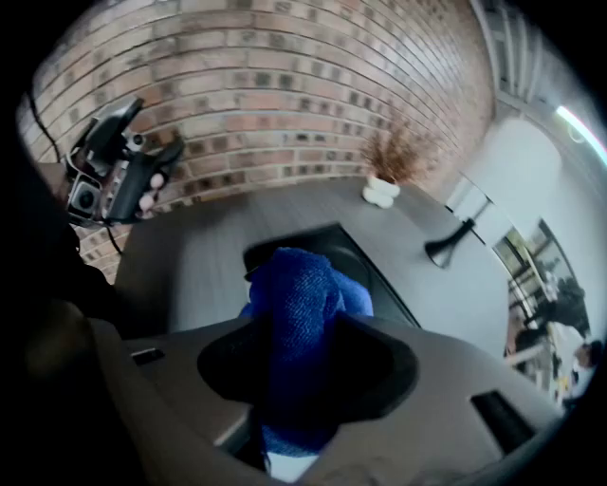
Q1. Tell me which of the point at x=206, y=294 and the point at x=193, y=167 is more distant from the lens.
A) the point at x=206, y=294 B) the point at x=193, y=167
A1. B

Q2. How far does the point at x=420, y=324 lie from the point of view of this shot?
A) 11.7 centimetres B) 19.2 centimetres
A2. B

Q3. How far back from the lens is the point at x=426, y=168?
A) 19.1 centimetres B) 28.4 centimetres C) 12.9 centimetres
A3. B

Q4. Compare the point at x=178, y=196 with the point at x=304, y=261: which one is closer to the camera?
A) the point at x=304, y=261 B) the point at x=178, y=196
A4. A

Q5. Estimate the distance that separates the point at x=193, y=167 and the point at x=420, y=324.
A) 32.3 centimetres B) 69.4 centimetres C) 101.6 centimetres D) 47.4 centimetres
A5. B

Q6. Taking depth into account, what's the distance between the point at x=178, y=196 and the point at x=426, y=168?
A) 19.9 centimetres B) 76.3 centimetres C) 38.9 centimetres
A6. B

